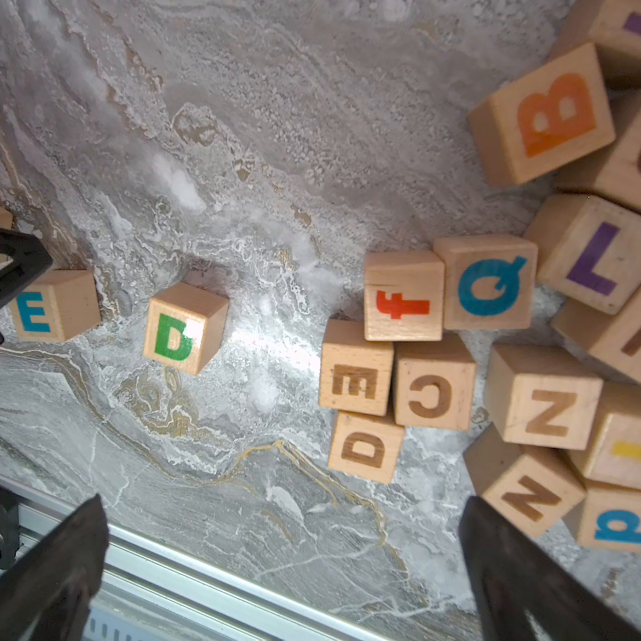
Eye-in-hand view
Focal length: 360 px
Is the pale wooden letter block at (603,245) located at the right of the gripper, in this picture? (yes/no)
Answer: yes
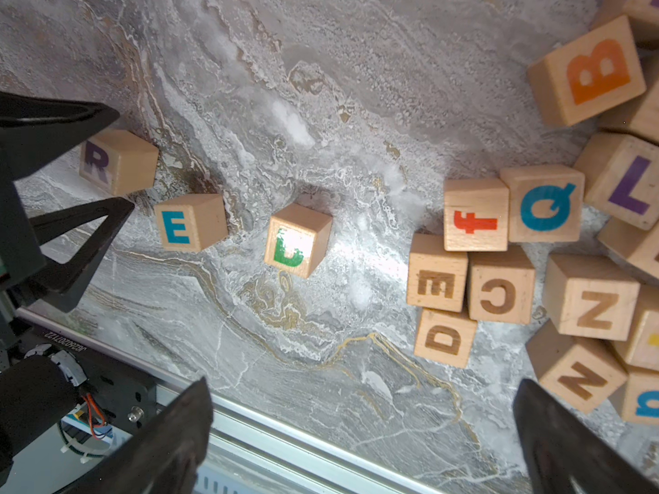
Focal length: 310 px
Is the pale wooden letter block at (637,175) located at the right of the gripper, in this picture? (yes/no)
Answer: yes
